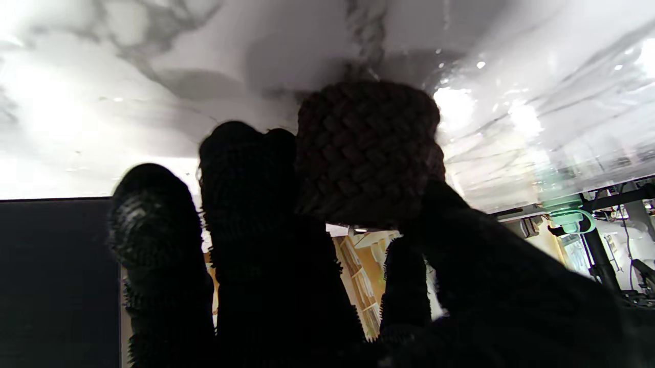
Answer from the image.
<question>Depth estimate for the small roll @ [366, 153], please. No need to be exact. Don't use digits.</question>
<answer>seven centimetres</answer>
<question>Could you estimate how far the spot at pixel [70, 83] is from the camera? No need to be exact. Don't use digits.</question>
<answer>seven centimetres</answer>
<question>Guess how far the spot at pixel [579, 28] is from the lens. No need to be exact. Don't use digits.</question>
<answer>eight centimetres</answer>
<question>So how far away from us is the spot at pixel [59, 115] in this picture? No need to be exact. Don't use digits.</question>
<answer>eight centimetres</answer>
<question>Which is nearer to the camera, would you say: the spot at pixel [590, 71] or the spot at pixel [356, 305]?</question>
<answer>the spot at pixel [590, 71]</answer>
<question>From the camera, how far is the spot at pixel [77, 162]? No need to be exact. Don't use digits.</question>
<answer>ten centimetres</answer>
<question>How far is the small roll @ [366, 153] to the spot at pixel [70, 83]? No need to be exact. Don't use digits.</question>
<answer>eight centimetres</answer>
<question>distance from camera to the spot at pixel [311, 127]? No need to be exact. Don't use digits.</question>
<answer>eight centimetres</answer>
